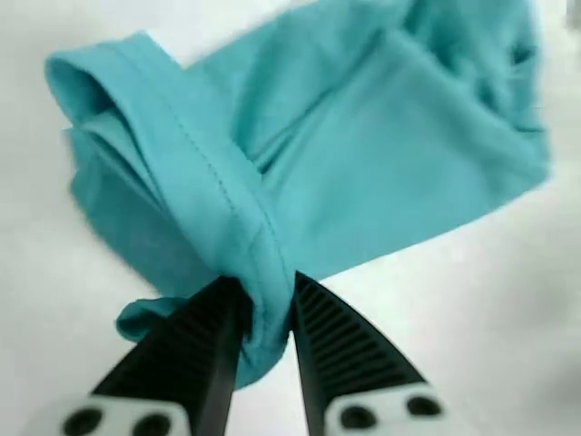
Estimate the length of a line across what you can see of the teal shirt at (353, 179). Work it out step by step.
Actual size: about 23.8 cm
Opposite edges: (93, 228), (547, 144)
Size in the image = sqrt((547 - 93)^2 + (228 - 144)^2) = 462 px
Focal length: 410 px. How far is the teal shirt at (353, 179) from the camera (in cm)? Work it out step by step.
Depth = focal length * actual size / size in the image = 410 * 23.8 / 462 = 21.1 cm
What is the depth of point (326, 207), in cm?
21.2
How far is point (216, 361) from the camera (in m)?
0.09
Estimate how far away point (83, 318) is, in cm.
24.3
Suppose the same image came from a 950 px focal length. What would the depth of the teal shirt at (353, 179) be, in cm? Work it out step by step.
Depth = focal length * actual size / size in the image = 950 * 23.8 / 462 = 48.9 cm
